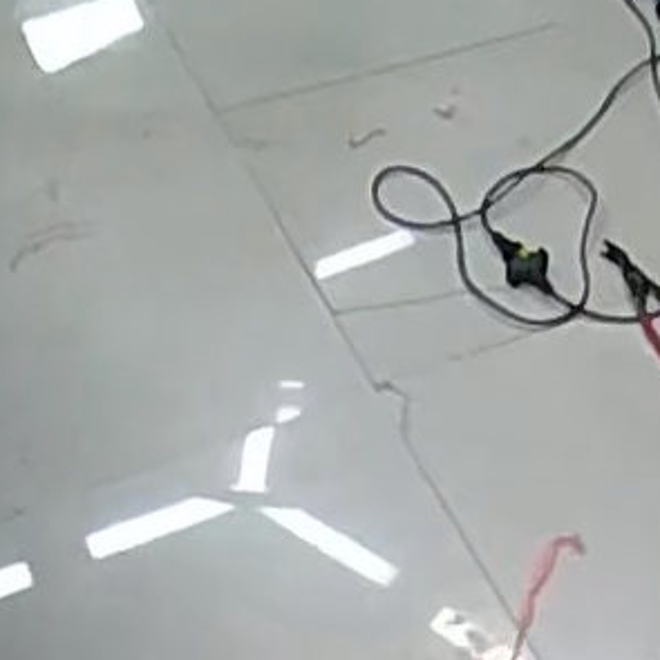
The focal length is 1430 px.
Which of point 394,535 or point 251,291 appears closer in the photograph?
point 394,535

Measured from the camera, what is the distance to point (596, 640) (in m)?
1.609

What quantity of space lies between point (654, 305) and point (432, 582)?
52.2 cm

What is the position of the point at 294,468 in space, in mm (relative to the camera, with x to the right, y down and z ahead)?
(-42, 167, 1769)

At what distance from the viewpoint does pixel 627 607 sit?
1.635 meters

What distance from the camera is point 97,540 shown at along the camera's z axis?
1.660 m

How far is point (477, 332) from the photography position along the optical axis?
188.8 cm

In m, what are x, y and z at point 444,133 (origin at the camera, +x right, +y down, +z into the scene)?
(0.168, -0.290, 2.099)

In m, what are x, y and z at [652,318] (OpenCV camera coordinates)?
(0.428, -0.014, 1.887)

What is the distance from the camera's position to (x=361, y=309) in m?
1.952

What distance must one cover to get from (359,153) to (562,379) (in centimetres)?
49.9

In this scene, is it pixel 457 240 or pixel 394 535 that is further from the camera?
pixel 457 240

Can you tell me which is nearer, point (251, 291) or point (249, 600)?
point (249, 600)

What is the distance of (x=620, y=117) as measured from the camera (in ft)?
6.725

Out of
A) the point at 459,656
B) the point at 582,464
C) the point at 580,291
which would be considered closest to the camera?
the point at 459,656

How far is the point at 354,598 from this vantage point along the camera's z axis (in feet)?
5.344

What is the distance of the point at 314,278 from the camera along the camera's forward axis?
6.527 ft

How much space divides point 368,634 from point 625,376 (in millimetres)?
482

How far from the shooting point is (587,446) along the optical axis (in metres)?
1.756

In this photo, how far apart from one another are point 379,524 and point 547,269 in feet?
1.522

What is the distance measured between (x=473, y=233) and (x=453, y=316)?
0.491ft

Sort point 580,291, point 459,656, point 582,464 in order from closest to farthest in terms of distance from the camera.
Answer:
1. point 459,656
2. point 582,464
3. point 580,291

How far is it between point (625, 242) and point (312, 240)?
439 millimetres
